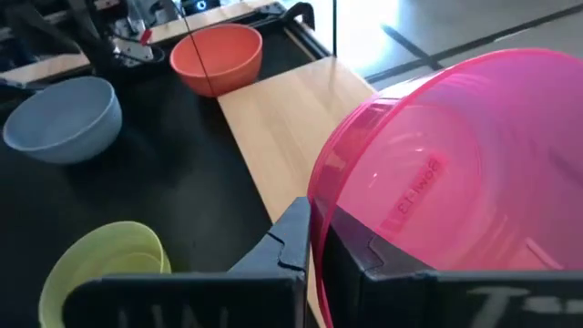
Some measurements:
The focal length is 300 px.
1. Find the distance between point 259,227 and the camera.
The distance between the camera and point 259,227 comes out to 36.0 cm.
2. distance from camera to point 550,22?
The distance between the camera and point 550,22 comes out to 200.1 cm.
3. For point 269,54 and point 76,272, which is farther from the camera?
Comparing point 269,54 with point 76,272, the object at greater depth is point 269,54.
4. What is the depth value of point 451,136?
Point 451,136 is at a depth of 14.1 cm.
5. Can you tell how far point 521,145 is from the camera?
Relative to the camera, point 521,145 sits at a depth of 13.4 cm.
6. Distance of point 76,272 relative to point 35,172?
Going straight from point 35,172 to point 76,272 covers 24.2 cm.
